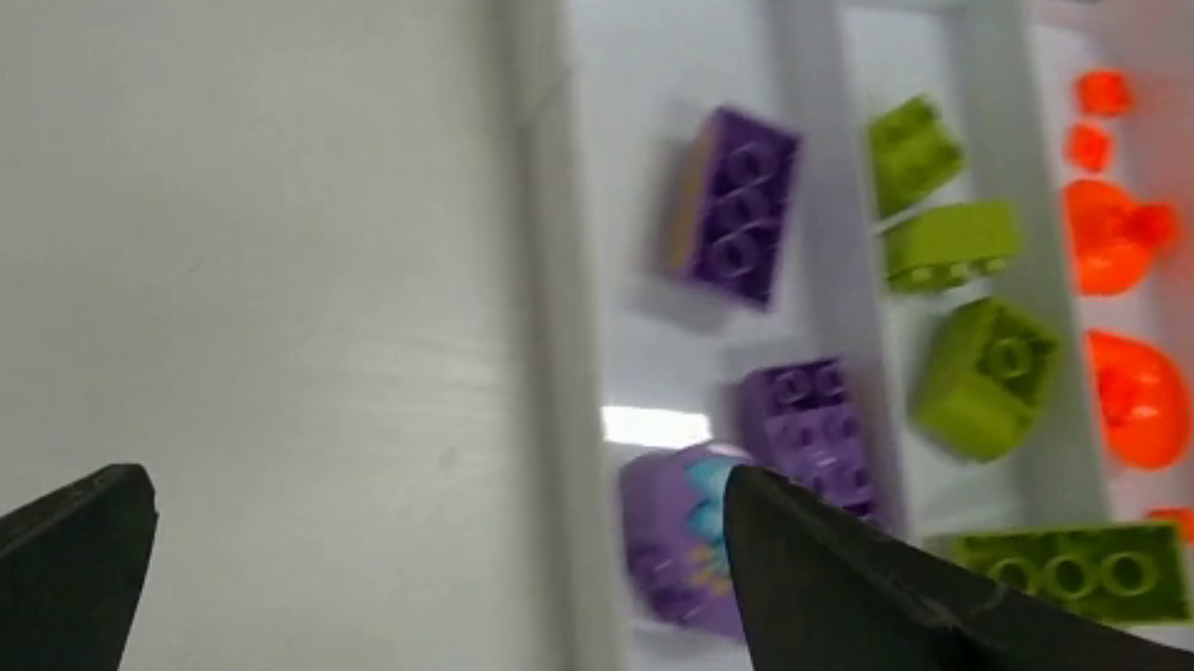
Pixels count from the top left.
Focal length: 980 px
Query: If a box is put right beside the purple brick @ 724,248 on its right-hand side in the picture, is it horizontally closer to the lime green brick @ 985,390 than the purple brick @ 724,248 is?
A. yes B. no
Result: A. yes
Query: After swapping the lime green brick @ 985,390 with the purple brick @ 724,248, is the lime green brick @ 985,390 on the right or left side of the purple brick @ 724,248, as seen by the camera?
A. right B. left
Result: B. left
